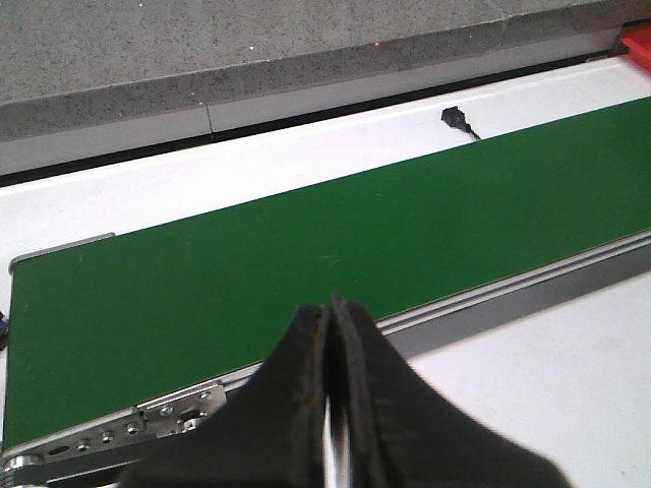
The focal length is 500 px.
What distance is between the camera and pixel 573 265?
1.291 feet

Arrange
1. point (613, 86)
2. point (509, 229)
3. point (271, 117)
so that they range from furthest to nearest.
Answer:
point (613, 86) > point (271, 117) > point (509, 229)

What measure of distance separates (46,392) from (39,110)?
30.5cm

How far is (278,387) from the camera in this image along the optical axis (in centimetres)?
7.9

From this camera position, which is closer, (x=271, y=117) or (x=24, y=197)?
(x=24, y=197)

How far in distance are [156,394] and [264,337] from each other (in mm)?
75

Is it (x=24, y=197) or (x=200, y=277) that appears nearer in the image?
(x=200, y=277)

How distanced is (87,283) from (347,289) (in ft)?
0.627

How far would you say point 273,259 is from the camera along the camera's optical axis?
1.255 ft

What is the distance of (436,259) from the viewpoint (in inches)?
14.98

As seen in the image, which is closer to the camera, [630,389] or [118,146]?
[630,389]

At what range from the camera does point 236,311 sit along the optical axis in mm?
352

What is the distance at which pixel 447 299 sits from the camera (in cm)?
35.8

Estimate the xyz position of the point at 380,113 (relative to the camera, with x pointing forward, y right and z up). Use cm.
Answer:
(63.1, 6.9, 13.7)

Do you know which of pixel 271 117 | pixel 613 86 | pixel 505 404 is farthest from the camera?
pixel 613 86

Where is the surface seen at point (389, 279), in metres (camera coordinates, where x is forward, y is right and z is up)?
(0.369, 0.047, -0.043)

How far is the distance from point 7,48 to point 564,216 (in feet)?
1.959

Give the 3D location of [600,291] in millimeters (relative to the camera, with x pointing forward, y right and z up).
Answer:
(444, 242, -62)

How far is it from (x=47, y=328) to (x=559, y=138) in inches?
18.19

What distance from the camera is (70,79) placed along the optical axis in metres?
0.509

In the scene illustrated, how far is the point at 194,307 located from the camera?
0.354 metres

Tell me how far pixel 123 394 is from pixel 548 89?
617 mm

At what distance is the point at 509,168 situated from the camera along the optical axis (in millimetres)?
453
